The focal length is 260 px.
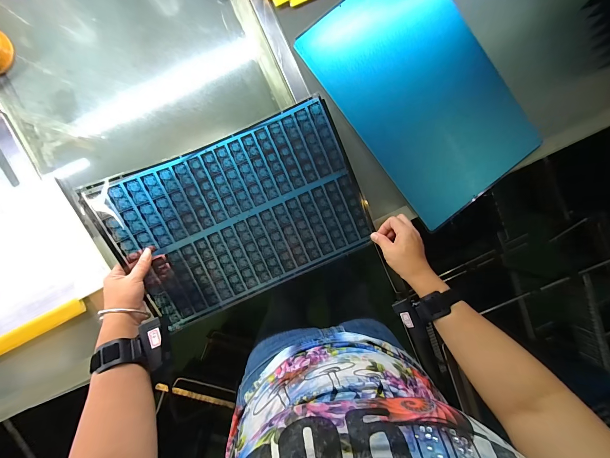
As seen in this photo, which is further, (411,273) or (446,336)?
(411,273)

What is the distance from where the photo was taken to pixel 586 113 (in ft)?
1.60

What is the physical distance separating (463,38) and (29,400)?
1.02m

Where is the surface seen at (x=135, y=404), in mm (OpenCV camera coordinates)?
(-211, 218, 326)

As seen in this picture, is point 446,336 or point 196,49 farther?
point 196,49

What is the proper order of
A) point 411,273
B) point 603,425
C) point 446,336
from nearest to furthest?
point 603,425 < point 446,336 < point 411,273

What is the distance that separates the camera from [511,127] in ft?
1.66

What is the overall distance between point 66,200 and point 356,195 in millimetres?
525

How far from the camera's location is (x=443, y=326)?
0.39 metres

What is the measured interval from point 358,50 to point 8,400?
88.6 cm

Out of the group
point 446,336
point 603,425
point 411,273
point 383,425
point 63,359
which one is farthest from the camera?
point 63,359

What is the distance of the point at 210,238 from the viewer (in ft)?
1.60

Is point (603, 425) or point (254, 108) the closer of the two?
point (603, 425)

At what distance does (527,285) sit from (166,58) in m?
1.46

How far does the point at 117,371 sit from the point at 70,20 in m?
0.58

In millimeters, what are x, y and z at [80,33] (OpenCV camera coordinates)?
(-389, -338, 454)

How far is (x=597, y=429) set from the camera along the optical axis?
250mm

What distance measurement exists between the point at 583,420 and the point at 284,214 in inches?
17.67

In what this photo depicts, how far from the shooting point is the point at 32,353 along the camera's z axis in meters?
0.47

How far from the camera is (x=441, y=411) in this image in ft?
0.70

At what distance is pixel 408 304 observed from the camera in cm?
43.1

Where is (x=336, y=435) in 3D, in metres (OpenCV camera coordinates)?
(0.023, 0.152, 0.194)

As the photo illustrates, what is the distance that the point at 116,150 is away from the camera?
472 millimetres
